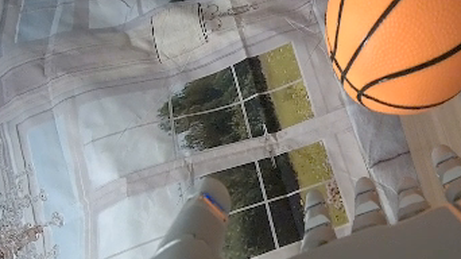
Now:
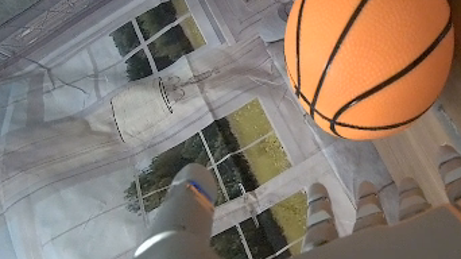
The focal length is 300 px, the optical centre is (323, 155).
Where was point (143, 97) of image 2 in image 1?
[182, 21]
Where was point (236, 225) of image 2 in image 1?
[255, 162]
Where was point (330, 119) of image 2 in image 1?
[358, 90]
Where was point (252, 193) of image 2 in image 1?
[273, 135]
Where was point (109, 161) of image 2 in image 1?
[146, 78]
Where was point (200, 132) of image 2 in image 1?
[232, 67]
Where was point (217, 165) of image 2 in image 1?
[244, 102]
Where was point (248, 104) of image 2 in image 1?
[281, 47]
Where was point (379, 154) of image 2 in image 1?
[401, 123]
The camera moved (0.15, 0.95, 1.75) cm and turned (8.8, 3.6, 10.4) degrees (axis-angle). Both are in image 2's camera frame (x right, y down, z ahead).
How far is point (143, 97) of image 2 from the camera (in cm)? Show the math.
Same point in image 1: (182, 21)
Lens distortion: small, but non-square pixels can throw off triangulation
Depth ≈ 62.0 cm
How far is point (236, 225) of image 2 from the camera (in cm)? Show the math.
Same point in image 1: (255, 162)
Lens distortion: small, but non-square pixels can throw off triangulation
Depth ≈ 49.7 cm
